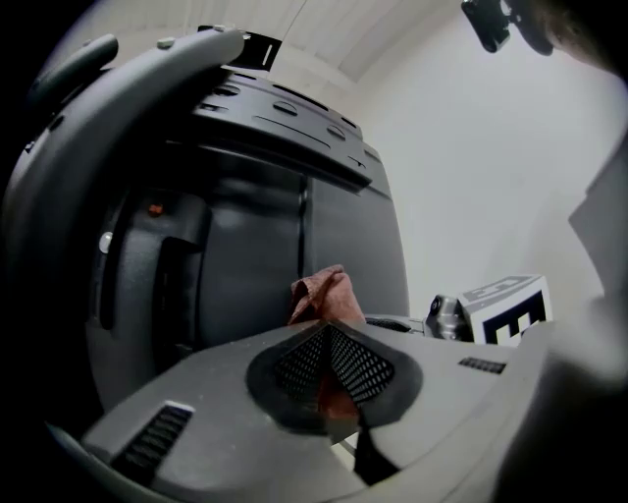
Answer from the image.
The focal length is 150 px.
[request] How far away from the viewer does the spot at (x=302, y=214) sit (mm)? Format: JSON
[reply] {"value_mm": 202}
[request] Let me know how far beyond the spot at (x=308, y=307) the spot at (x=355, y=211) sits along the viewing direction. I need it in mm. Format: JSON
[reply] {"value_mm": 144}
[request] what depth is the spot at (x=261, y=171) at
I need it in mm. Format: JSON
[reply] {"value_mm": 186}
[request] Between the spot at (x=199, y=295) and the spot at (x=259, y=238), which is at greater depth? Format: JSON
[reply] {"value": "spot at (x=259, y=238)"}
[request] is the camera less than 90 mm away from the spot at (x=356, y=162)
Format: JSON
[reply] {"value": false}
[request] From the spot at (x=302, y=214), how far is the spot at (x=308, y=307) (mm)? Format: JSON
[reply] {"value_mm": 127}
